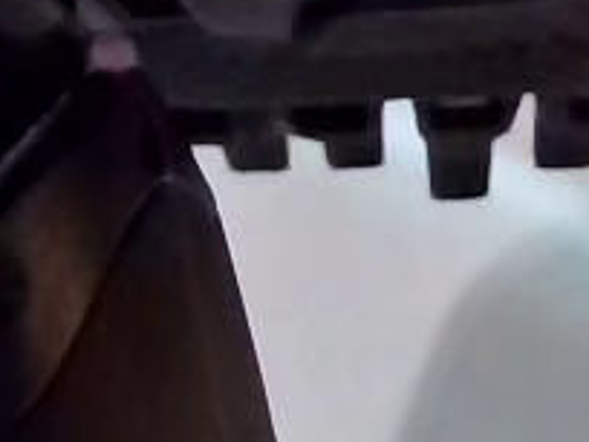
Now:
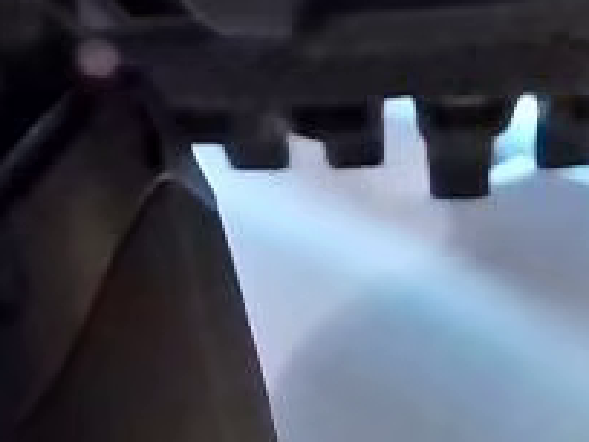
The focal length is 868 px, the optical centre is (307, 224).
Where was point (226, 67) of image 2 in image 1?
on the gripper
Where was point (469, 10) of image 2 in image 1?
on the gripper
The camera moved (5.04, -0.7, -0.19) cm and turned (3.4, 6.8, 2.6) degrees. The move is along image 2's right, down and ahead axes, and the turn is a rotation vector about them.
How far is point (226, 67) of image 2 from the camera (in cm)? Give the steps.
Match in image 1: it moves with the camera, so can't triangulate
Depth by eye ≈ 8.2 cm
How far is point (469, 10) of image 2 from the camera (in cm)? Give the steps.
Match in image 1: it moves with the camera, so can't triangulate
Depth by eye ≈ 6.8 cm
